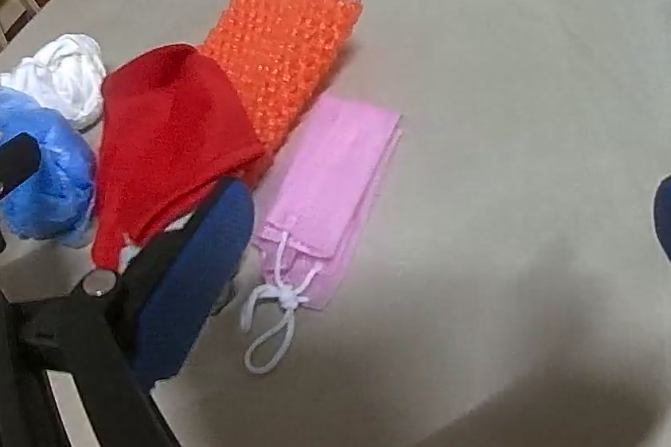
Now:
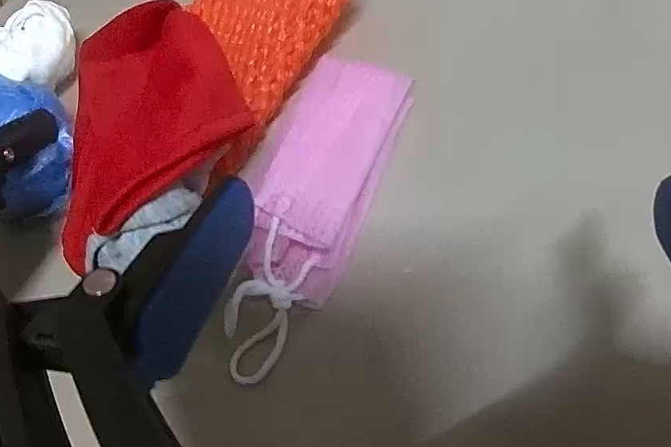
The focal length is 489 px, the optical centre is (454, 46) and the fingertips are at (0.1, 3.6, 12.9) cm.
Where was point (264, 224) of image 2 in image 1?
[275, 238]
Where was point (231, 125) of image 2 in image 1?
[245, 154]
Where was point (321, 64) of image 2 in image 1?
[321, 101]
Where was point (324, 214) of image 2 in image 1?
[326, 228]
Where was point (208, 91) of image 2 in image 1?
[225, 125]
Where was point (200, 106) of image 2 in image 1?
[218, 138]
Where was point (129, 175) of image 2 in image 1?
[156, 197]
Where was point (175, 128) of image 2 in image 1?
[197, 156]
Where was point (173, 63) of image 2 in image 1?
[193, 99]
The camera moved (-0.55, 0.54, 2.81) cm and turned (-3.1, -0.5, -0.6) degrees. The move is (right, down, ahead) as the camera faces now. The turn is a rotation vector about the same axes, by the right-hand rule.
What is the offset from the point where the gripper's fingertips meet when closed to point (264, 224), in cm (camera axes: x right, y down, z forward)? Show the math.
In image 1: (275, 238)
Lens distortion: too large to triangulate
Depth ≈ 14.0 cm
Right of the camera ≈ -6.1 cm
Down from the camera ≈ 5.7 cm
Offset = (right, down, depth) - fingertips = (-6.1, 5.7, 14.0) - (0.1, 3.6, 12.9) = (-6.2, 2.1, 1.1) cm
Is that point where the fingertips would close? no
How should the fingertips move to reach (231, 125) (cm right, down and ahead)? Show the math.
In image 1: (245, 154)
Lens distortion: large, but it has little effect on this depth
Corrected for the turn = (245, 154) rotated by (3.1, 0.5, 0.6) degrees = (251, 124)
Parallax in x = 251 - 231 = 20 px
Pixels from centre = 251 - 454 = -203 px
Depth = (focal length × move right - pixels from centre × move ahead) / parallax = (489 × (-0.55) - (-203) × 2.81) / 20 = (-268.95 - (-570.43)) / 20 = 301.48 / 20 = 15.1 cm
Right of the camera ≈ -7.5 cm
Down from the camera ≈ 2.6 cm
Offset = (right, down, depth) - fingertips = (-7.5, 2.6, 15.1) - (0.1, 3.6, 12.9) = (-7.6, -1.0, 2.2) cm
Is that point where the fingertips would close? no
